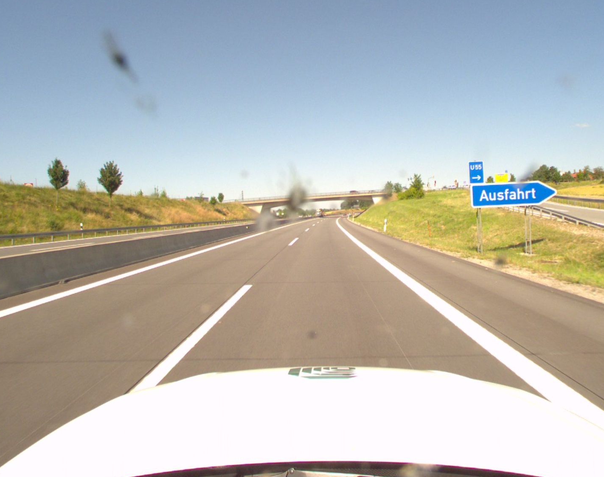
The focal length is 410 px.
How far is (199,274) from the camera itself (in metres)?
10.9

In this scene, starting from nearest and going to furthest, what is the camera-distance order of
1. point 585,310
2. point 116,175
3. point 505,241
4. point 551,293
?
point 585,310 → point 551,293 → point 505,241 → point 116,175

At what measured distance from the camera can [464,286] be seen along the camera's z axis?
8.27 meters

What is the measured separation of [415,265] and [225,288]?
5710 mm

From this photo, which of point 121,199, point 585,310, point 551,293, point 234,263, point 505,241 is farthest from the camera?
point 121,199

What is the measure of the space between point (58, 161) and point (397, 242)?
3974cm

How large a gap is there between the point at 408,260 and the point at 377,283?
452 centimetres

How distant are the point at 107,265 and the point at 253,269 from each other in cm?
437

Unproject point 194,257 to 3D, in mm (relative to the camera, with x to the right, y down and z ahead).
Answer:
(-3933, 651, 15346)

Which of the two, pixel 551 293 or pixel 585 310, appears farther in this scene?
pixel 551 293

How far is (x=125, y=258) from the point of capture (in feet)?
44.4

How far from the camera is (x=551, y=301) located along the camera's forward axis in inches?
267

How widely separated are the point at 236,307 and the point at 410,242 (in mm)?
14743

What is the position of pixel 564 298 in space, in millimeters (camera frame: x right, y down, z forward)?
(4506, 1003, 6978)

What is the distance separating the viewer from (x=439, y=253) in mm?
14868

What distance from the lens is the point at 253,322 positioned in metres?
5.90

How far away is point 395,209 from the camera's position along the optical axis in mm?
71220

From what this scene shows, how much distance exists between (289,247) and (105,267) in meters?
8.67

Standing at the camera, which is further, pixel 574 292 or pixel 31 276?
pixel 31 276

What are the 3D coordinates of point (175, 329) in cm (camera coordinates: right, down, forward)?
(-168, 119, 569)

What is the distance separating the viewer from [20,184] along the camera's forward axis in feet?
145

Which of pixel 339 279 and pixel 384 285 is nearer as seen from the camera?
pixel 384 285

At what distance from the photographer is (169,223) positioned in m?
63.9
